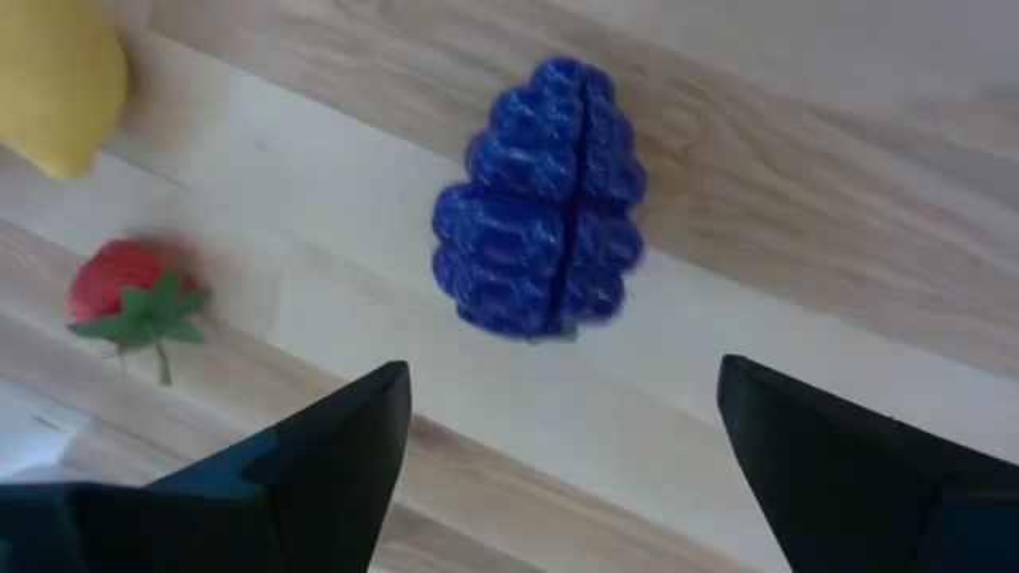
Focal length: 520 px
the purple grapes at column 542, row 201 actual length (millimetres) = 62
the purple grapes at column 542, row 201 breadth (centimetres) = 4.1
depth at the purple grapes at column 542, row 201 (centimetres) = 10.6
